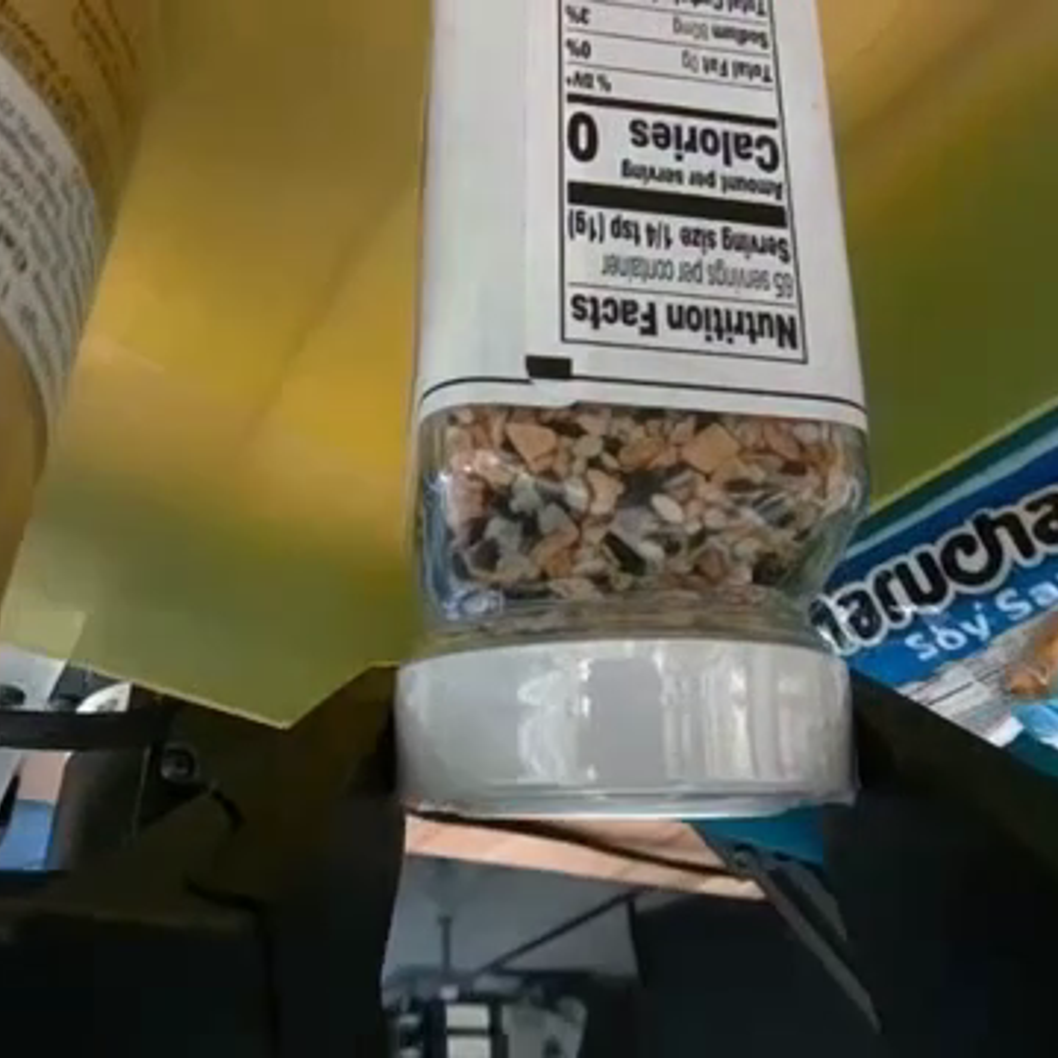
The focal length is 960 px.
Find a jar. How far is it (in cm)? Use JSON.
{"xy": [639, 395], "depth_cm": 8.6}
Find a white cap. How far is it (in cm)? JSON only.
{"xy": [689, 730], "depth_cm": 8.0}
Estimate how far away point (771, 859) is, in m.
0.28
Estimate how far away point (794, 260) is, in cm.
9.2
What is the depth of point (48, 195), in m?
0.10
